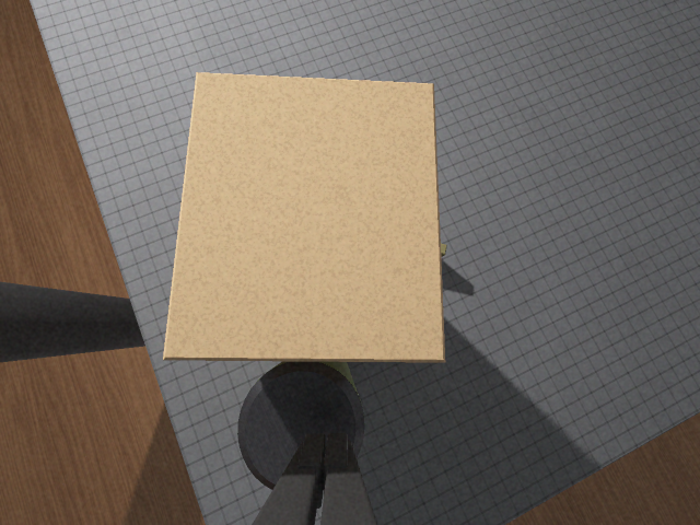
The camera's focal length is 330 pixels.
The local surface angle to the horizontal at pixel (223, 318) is 0 deg.
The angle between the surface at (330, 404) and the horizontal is 0 deg.
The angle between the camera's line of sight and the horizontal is 79 deg.
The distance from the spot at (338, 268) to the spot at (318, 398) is 3.0 inches.
